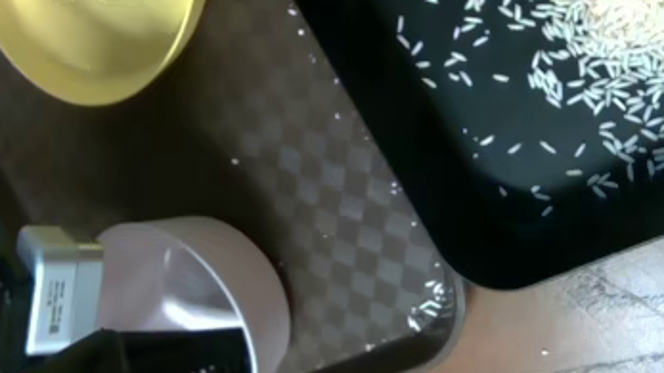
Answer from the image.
Query: How far does the surface at (613, 29) lie from the point of view of this shot? Roughly is fine.
Result: 21 cm
Query: The surface at (427, 328): more than 70 cm from the lens or not?
Result: no
Query: For this image, determine the depth of the surface at (159, 4). Roughly is fine.
Result: 32 cm
Query: What's the distance to the surface at (142, 109) from the camera position? Roughly is fine.
Result: 35 cm
Query: is the surface at (521, 161) more distant from the lens than the surface at (372, 358)
Result: no
